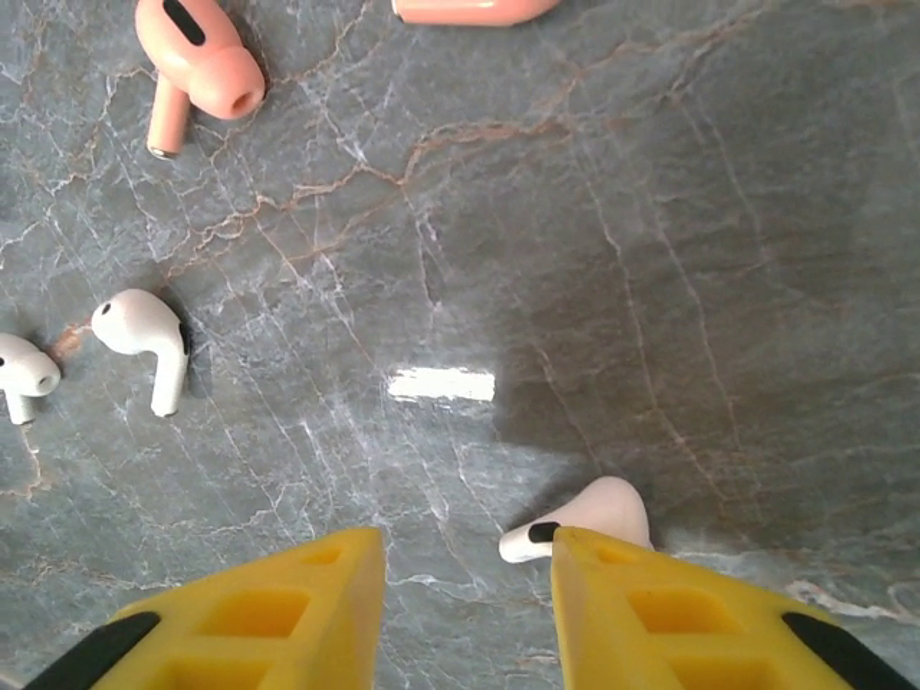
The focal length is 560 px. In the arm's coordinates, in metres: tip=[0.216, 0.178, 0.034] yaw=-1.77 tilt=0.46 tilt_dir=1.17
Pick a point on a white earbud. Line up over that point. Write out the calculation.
White earbud: pixel (595, 513)
Spot straight below the gripper: (513, 486)
Gap right in the picture ≈ 0.018 m
Gap up in the picture ≈ 0.004 m
Picture right, in the arm's axes = (cos(yaw), sin(yaw)) = (cos(-1.77), sin(-1.77)) = (-0.198, -0.980)
Picture up, in the arm's axes = (-sin(yaw), cos(yaw)) = (0.980, -0.198)
Move = gap right × picture right + gap up × picture up = 0.018 × (-0.198, -0.980) + 0.004 × (0.980, -0.198) = (0.000, -0.018) m
Target = tip + move = (0.216, 0.178) + (0.000, -0.018) = (0.216, 0.160) m
Distance to move = √(0.000² + (-0.018)²) = 0.018 m
Lined up to begin with (within 0.02 m)? 0.018 < 0.02, so yes
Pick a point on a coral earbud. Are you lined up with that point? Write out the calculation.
Coral earbud: pixel (196, 65)
Spot straight below the gripper: (513, 486)
Gap right in the picture ≈ -0.054 m
Gap up in the picture ≈ 0.077 m
Picture right, in the arm's axes = (cos(yaw), sin(yaw)) = (cos(-1.77), sin(-1.77)) = (-0.198, -0.980)
Picture up, in the arm's axes = (-sin(yaw), cos(yaw)) = (0.980, -0.198)
Move = gap right × picture right + gap up × picture up = -0.054 × (-0.198, -0.980) + 0.077 × (0.980, -0.198) = (0.086, 0.038) m
Target = tip + move = (0.216, 0.178) + (0.086, 0.038) = (0.302, 0.216) m
Distance to move = √(0.086² + 0.038²) = 0.094 m
Lined up (within 0.02 m)? 0.094 ≥ 0.02, so no
